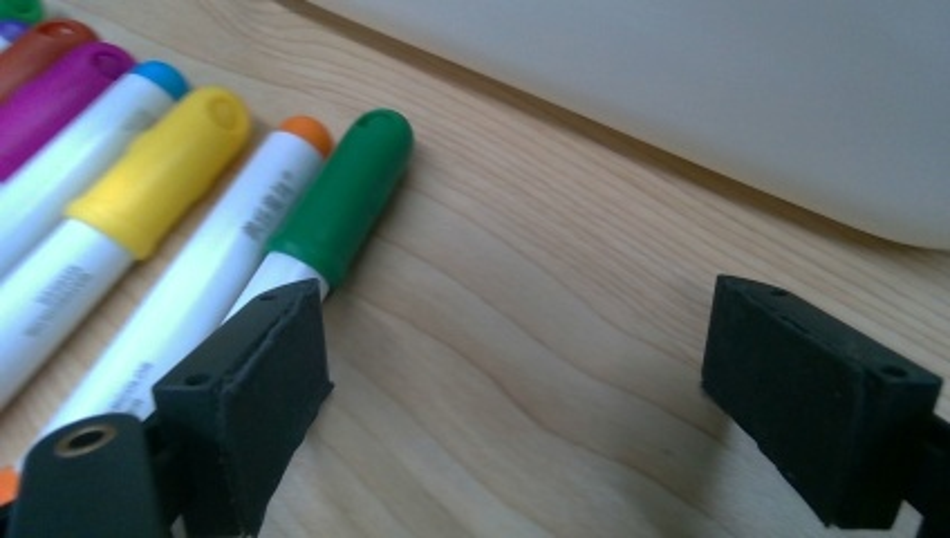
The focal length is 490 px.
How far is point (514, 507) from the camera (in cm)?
9.0
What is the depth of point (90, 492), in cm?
4.7
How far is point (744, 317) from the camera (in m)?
0.08
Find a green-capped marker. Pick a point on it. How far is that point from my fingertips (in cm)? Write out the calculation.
Where the fingertips would meet: at (512, 297), depth ≈ 11.2 cm
Green-capped marker: at (341, 202), depth ≈ 10.9 cm
Ahead = object depth − fingertip depth = 10.9 − 11.2 = -0.3 cm
Right of the fingertips ≈ -3.8 cm
Down from the fingertips ≈ -2.1 cm
Distance = √(ahead² + right² + down²) = √((-0.3)² + (-3.8)² + (-2.1)²) = 4.4 cm
